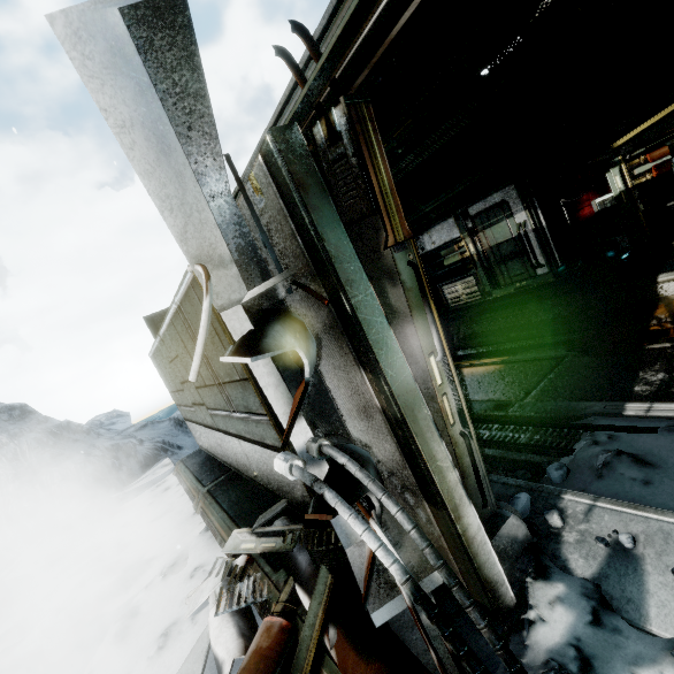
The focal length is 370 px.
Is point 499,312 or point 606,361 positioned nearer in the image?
point 606,361

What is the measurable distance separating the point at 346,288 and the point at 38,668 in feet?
18.2

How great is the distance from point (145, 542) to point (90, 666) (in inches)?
90.0

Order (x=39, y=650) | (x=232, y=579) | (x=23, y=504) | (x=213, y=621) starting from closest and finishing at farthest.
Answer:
(x=213, y=621) → (x=232, y=579) → (x=39, y=650) → (x=23, y=504)

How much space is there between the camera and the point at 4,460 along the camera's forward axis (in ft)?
33.6

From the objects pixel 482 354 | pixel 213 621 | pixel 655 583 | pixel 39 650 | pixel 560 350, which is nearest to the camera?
pixel 655 583

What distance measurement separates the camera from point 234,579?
11.6ft

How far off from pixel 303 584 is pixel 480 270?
9.85m

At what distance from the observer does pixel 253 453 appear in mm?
4454

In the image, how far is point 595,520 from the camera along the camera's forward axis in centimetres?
221

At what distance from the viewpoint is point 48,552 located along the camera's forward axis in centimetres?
739

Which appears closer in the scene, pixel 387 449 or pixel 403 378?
pixel 403 378

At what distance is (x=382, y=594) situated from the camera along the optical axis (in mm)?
1299

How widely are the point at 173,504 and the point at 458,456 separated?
6.79 m

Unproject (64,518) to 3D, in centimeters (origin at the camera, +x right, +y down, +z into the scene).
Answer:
(-595, 398, 814)

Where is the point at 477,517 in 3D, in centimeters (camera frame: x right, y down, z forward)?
(74, 94, 188)

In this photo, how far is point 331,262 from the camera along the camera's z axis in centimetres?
169

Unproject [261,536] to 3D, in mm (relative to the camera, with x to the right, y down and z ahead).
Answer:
(-720, 1921, 3517)

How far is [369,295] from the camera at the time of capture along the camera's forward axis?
176 cm

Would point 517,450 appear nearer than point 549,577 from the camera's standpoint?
No

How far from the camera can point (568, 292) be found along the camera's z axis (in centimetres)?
745

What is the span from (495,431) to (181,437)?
40.8 feet

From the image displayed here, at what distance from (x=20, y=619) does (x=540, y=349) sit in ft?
29.9
